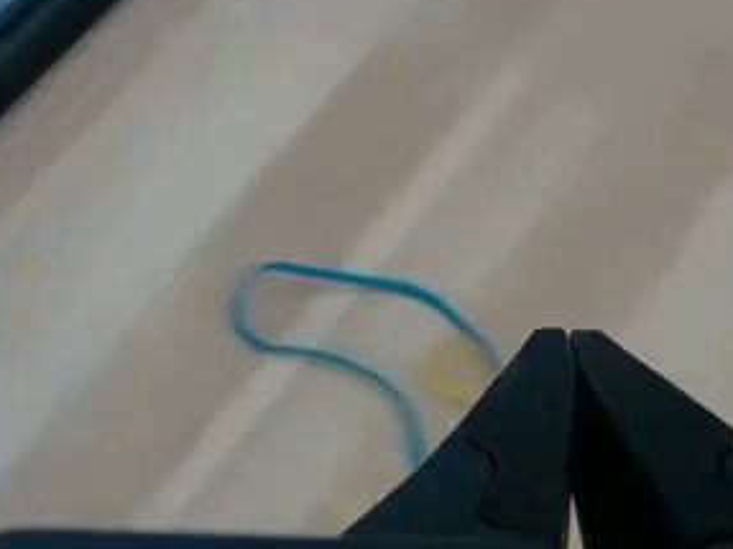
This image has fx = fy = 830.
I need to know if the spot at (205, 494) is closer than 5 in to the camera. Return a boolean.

False

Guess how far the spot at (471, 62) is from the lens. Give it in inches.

About 13 in.

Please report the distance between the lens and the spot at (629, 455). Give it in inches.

About 3 in.

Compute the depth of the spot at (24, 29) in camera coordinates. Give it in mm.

About 332 mm.

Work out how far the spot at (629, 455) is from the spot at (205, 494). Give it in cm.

About 22 cm.

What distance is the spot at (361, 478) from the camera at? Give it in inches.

About 11 in.

